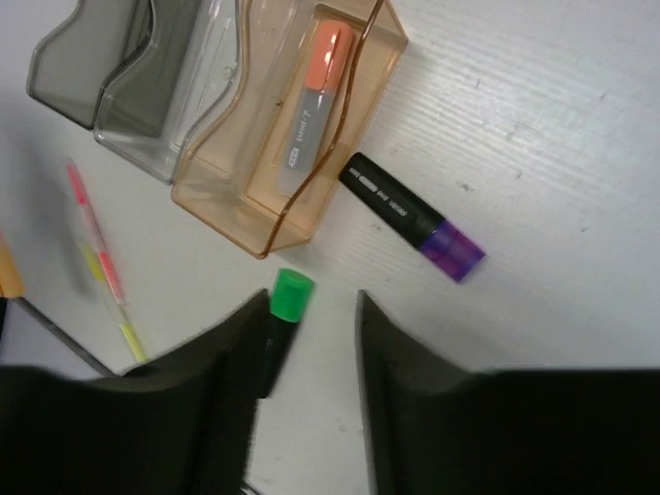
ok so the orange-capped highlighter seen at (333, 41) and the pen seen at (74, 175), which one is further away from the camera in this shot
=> The pen
